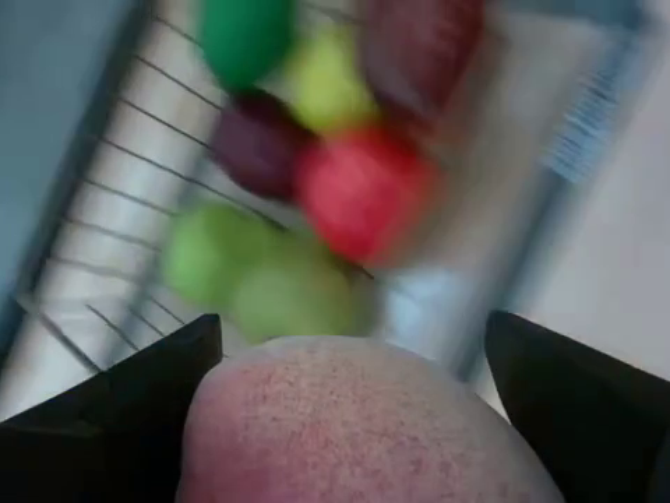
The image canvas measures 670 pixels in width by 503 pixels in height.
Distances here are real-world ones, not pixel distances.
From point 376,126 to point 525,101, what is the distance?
10.7cm

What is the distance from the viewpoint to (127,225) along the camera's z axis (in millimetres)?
415

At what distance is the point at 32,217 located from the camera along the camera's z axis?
0.464 meters

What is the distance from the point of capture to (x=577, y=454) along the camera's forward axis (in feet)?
0.254

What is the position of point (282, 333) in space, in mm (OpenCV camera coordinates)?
(-32, 49, 270)

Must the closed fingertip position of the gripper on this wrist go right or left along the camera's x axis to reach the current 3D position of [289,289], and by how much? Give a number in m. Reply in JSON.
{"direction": "left", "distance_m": 0.031}

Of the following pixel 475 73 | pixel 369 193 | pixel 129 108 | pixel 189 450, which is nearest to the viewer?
pixel 189 450

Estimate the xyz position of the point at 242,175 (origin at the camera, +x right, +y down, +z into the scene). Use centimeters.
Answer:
(-6.5, -5.3, 31.3)

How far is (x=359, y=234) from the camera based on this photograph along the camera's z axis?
25.1 cm

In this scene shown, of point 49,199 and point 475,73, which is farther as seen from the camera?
point 49,199

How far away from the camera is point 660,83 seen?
0.863ft

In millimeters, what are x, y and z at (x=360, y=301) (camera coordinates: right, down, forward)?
(17, 34, 311)

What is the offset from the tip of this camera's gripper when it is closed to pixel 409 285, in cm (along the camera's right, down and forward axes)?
(4.4, 0.2, 19.0)

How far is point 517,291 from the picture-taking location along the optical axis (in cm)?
27.4

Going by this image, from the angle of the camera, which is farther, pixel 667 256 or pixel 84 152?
pixel 84 152

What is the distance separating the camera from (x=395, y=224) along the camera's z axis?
0.827 ft

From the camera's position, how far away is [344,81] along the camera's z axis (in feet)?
0.870

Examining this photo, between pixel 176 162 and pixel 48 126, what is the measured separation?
0.201 meters

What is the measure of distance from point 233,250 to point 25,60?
0.436 m

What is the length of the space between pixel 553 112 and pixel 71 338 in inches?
17.56

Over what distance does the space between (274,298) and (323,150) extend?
0.292ft

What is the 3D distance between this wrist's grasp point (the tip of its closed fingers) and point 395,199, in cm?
14.5

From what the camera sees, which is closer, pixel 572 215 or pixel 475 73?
pixel 475 73

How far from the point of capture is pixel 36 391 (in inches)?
17.03

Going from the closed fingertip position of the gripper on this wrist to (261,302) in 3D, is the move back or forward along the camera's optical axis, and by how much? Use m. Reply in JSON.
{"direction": "forward", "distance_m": 0.155}

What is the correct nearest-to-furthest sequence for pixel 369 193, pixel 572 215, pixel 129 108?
pixel 369 193, pixel 572 215, pixel 129 108

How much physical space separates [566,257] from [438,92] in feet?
0.417
